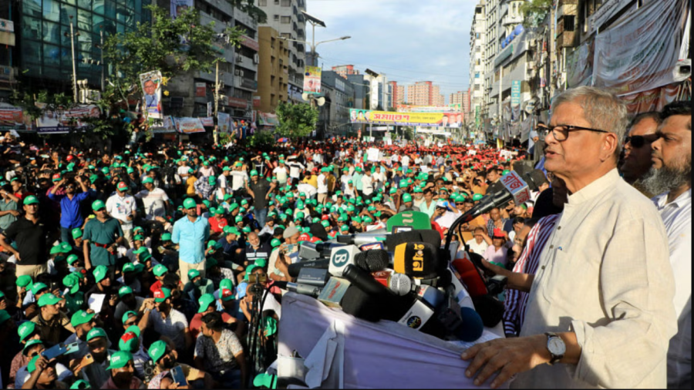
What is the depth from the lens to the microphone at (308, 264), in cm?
243.9
